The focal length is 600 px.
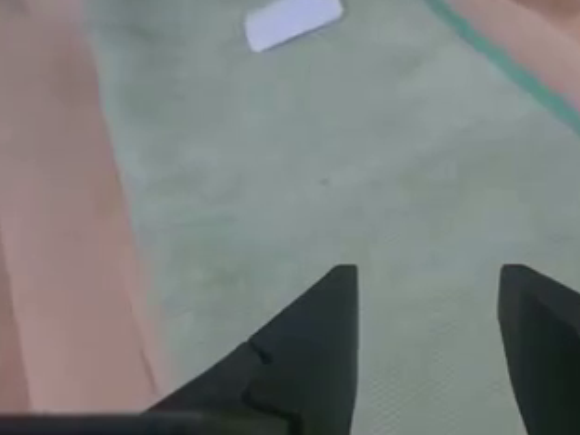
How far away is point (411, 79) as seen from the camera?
0.877 feet

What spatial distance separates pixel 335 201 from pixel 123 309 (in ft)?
0.301

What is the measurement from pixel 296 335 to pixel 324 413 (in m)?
0.010

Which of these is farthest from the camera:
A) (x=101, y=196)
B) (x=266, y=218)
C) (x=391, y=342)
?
(x=101, y=196)

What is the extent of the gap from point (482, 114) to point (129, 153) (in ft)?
0.547

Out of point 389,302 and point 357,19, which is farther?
point 357,19

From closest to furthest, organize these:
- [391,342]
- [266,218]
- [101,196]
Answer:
1. [391,342]
2. [266,218]
3. [101,196]

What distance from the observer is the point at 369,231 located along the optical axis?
0.228 meters

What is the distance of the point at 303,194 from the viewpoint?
249 millimetres

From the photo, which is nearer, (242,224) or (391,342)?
(391,342)

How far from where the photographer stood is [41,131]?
1.093 feet

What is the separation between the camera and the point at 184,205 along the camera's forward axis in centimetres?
26.8

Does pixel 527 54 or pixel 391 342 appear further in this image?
pixel 527 54

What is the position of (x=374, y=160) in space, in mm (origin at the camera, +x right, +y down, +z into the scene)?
(35, -24, 247)

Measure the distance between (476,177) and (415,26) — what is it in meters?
0.100

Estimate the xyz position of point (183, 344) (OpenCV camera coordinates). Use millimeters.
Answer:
(-37, 45, 227)

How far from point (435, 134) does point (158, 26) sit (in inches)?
7.65

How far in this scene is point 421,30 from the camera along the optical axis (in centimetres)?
28.5

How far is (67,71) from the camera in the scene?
360 mm

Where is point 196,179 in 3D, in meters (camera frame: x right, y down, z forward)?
(-0.040, -0.017, 0.275)

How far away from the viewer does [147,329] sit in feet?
0.775

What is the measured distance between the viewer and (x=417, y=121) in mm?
252

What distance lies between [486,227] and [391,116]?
0.072 meters
